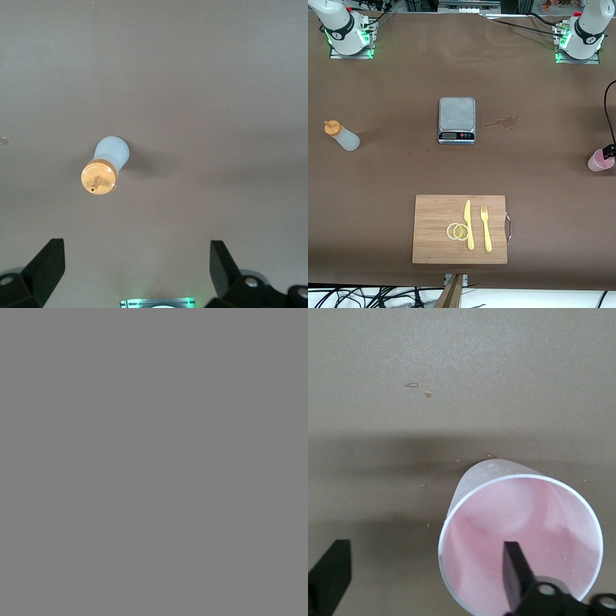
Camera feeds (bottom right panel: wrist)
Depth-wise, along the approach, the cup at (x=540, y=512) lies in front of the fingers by 0.047 m.
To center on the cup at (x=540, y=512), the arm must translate right.
